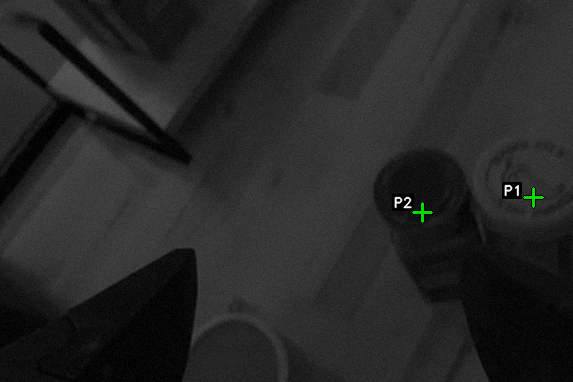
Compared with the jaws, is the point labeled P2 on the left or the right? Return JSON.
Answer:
{"estimate": "right"}
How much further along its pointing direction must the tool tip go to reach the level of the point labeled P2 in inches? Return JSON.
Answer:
{"estimate_in": 5.2}
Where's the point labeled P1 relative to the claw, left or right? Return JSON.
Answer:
{"estimate": "right"}
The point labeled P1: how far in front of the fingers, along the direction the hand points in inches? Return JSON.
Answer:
{"estimate_in": 4.6}
